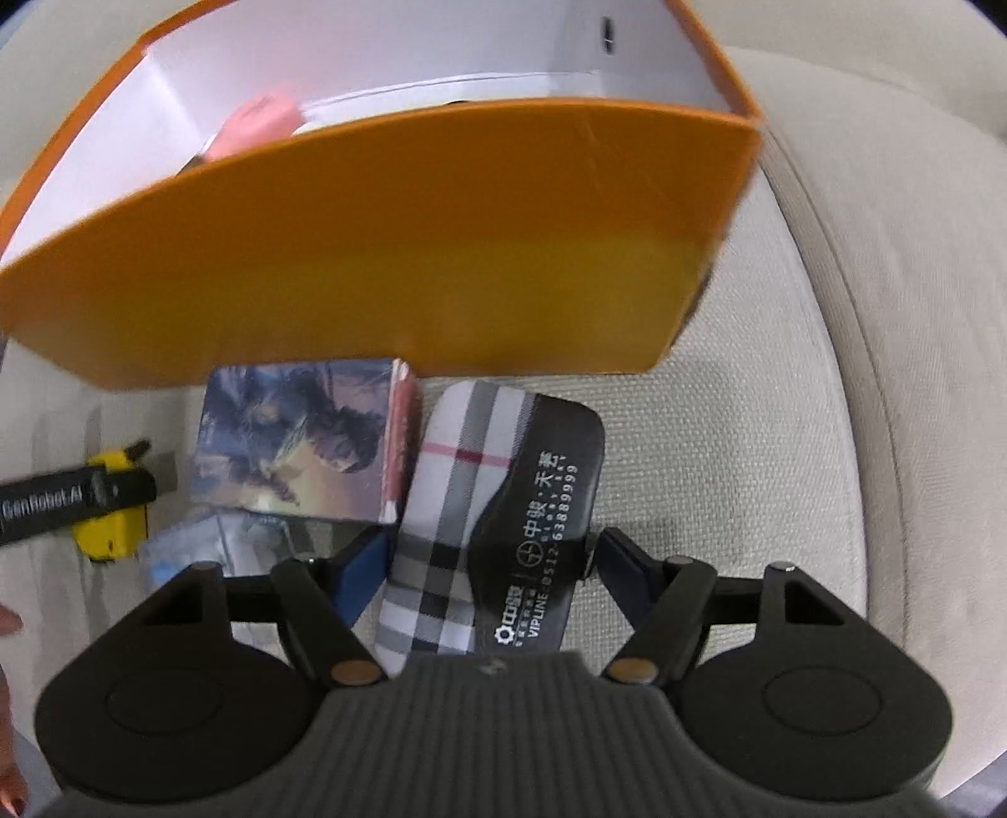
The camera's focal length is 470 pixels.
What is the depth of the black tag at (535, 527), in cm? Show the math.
Physical size ≈ 3.3 cm
Opposite edges: (480, 518), (585, 536)
Size in pixels = √((585 − 480)² + (536 − 518)²) = 107 px
Depth = focal length × physical size / size in pixels = 470 × 3.3 / 107 = 14.5 cm
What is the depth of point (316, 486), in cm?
15.4
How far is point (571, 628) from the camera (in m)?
0.150
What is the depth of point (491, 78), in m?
0.232
